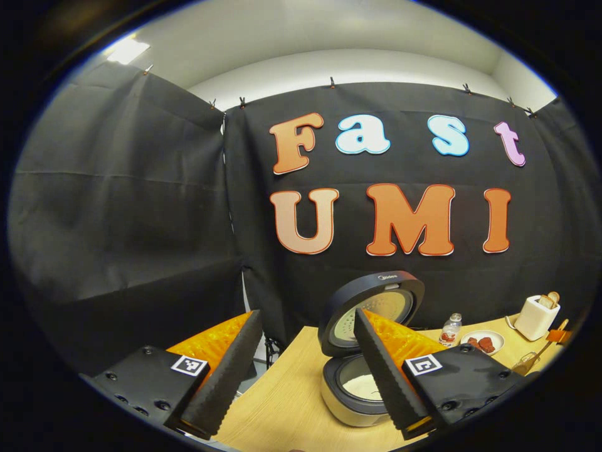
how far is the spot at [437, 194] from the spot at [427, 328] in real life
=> about 64.8cm
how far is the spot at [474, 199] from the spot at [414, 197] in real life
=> about 27.7cm
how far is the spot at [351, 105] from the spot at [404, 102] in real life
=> about 25.0cm
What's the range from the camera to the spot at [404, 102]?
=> about 64.7cm
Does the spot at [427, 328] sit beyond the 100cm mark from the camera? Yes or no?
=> no
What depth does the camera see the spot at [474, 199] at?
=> about 56.9cm
